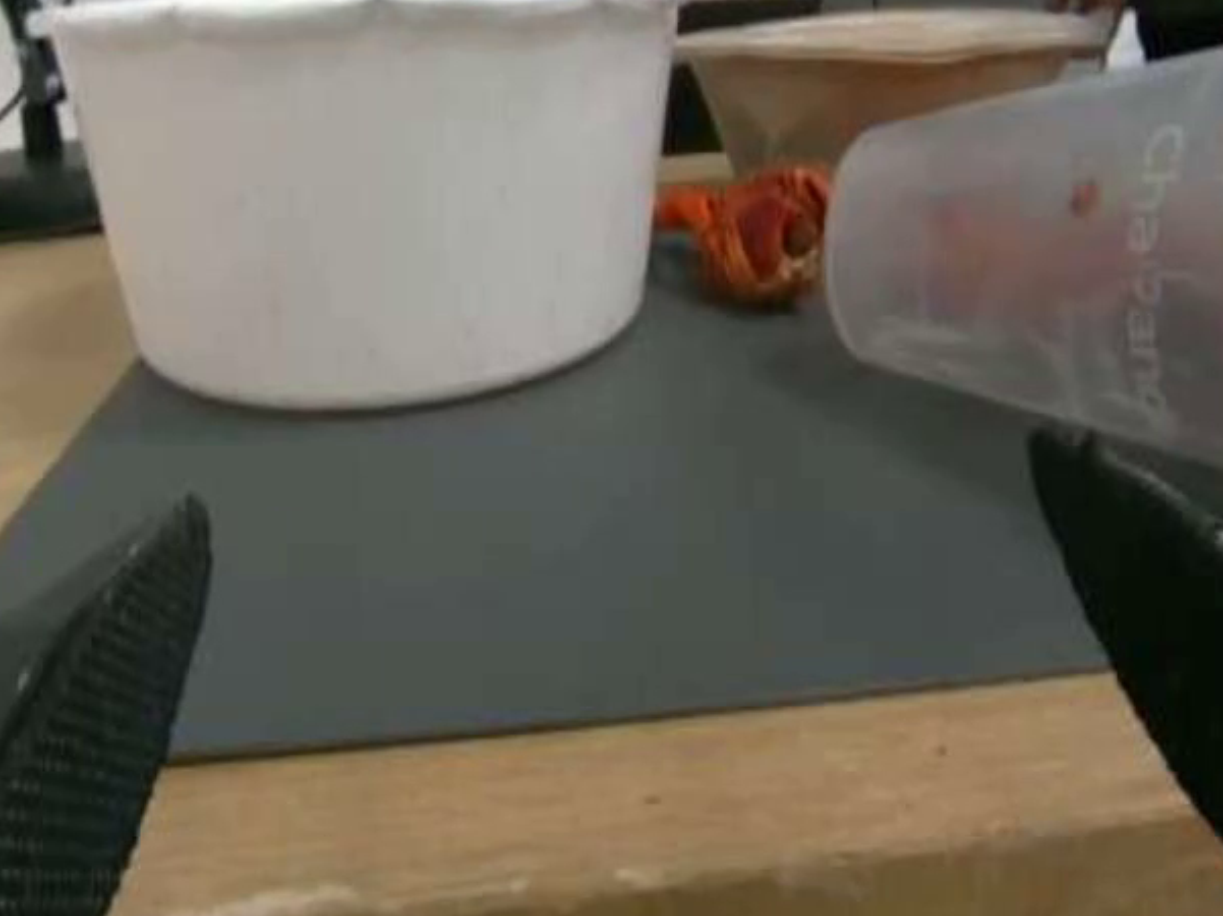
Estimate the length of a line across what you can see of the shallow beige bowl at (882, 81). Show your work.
Physical size ≈ 17.9 cm
Edges: (708, 105), (1103, 52)
Apparent size = √((1103 − 708)² + (105 − 52)²) = 399 px
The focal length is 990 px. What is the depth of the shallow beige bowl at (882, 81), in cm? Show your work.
Distance = focal length × physical size / apparent size = 990 × 17.9 / 399 = 44.4 cm
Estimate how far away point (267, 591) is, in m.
0.22
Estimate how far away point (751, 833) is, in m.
0.15
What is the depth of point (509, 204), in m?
0.29
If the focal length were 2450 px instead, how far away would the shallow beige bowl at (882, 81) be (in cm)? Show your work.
Distance = focal length × physical size / apparent size = 2450 × 17.9 / 399 = 109.9 cm
